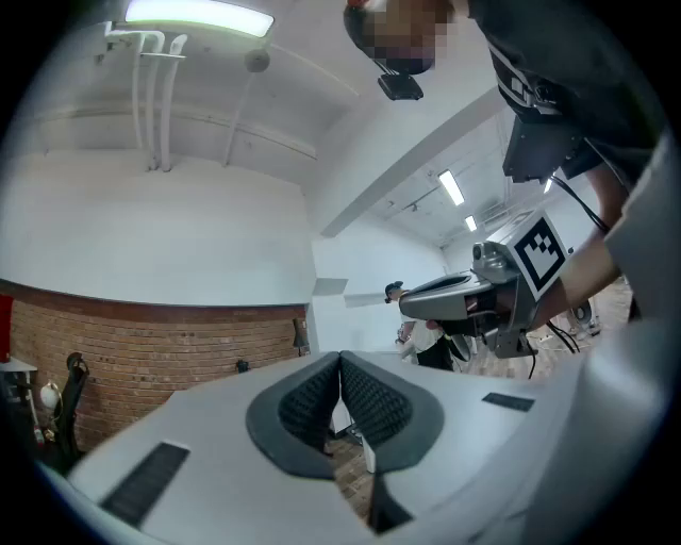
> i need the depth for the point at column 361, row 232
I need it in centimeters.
252.1 centimeters
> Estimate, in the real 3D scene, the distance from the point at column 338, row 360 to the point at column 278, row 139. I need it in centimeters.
218.7 centimeters
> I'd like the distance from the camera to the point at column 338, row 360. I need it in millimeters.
97 millimeters
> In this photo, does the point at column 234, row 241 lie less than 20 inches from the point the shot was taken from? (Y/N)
N
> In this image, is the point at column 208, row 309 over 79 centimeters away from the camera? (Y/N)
Y
